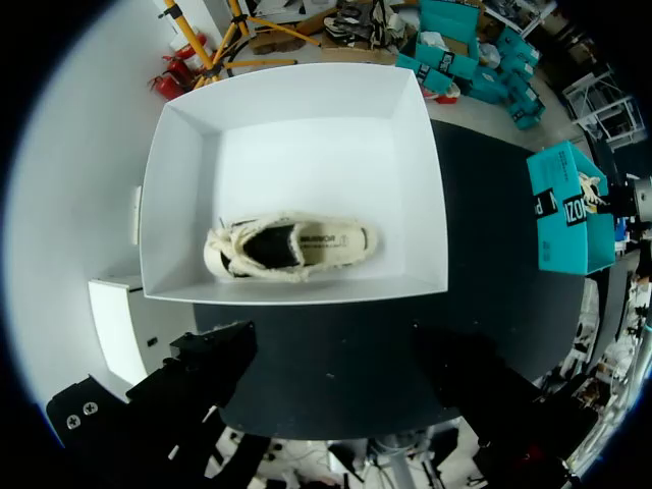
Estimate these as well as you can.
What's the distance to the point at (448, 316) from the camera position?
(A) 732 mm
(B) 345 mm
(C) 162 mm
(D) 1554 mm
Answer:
(B)
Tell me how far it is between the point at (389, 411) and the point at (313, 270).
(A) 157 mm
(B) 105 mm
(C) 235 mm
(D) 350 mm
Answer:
(D)
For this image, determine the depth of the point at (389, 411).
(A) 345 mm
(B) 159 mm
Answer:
(A)
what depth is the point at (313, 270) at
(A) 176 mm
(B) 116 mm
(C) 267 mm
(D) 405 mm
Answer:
(C)
